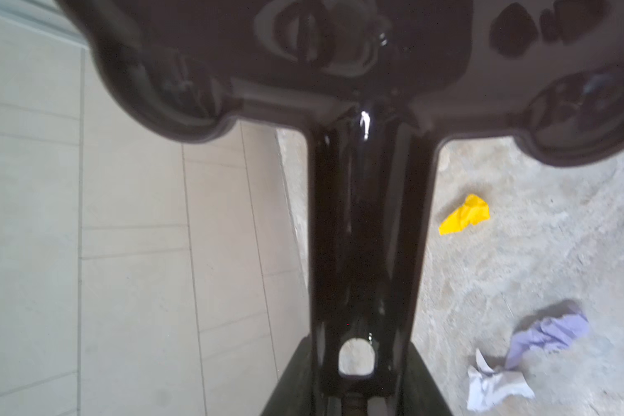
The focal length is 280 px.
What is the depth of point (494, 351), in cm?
32.0
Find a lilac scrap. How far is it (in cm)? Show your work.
Position in the image: (550, 334)
Opposite edges: (506, 357), (586, 317)
Apparent size = √((586 − 506)² + (357 − 317)²) = 89 px
Actual size ≈ 9.1 cm
Depth = focal length × actual size / apparent size = 280 × 9.1 / 89 = 28.6 cm
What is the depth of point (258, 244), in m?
0.544
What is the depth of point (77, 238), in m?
0.358
